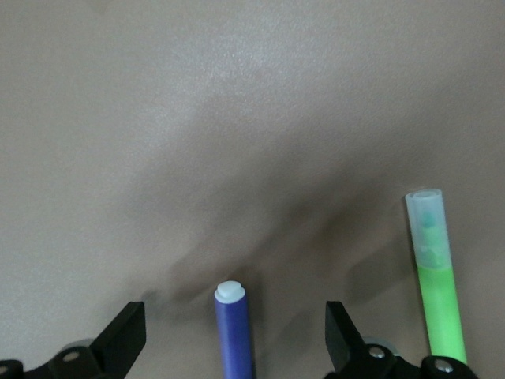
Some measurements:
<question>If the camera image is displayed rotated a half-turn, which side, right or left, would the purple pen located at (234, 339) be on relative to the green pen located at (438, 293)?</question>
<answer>Right.</answer>
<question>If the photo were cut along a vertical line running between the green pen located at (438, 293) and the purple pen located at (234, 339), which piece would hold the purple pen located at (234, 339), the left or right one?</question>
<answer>Left.</answer>
